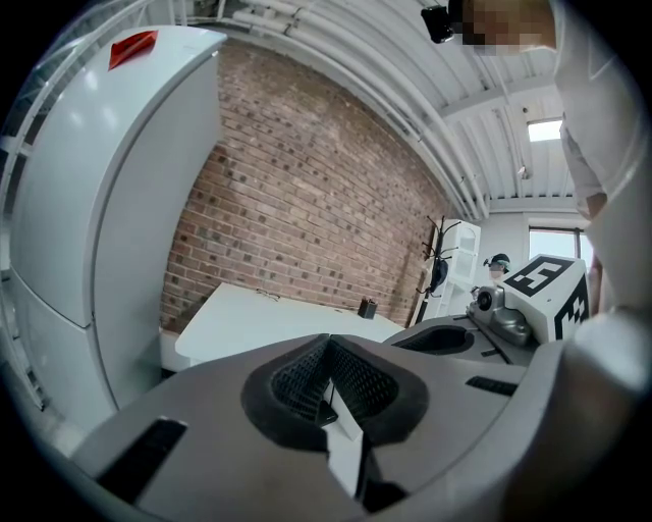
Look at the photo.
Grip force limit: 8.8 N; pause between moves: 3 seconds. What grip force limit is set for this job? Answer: The grip force limit is set to 8.8 N.
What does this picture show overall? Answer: It is a fisheye view from a gripper in a bright indoor room, with a person standing close by on the right.
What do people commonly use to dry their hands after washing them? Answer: A towel
How far does the camera sit from the desk at (x=266, y=315) in meters? Answer: about 0.59 metres
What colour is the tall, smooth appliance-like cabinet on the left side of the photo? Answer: White
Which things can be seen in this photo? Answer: In view are a wall, a tall cabinet, a table, a coat stand, ceiling pipes, a window, a person, a box with a black-and-white marker and parts of a grey gripper.
